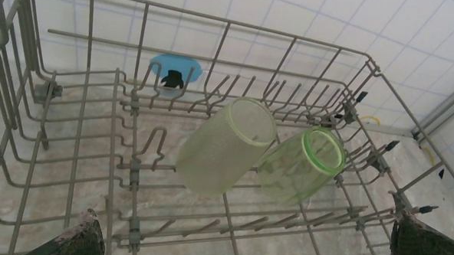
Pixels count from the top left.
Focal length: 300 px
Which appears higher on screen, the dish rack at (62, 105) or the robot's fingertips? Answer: the dish rack at (62, 105)
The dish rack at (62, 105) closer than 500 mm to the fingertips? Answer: yes
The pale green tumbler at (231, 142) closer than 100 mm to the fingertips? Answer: no
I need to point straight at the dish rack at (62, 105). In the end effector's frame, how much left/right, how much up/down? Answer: 256 mm left and 86 mm down
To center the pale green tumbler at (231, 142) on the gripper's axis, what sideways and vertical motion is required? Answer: 15 mm left and 69 mm down
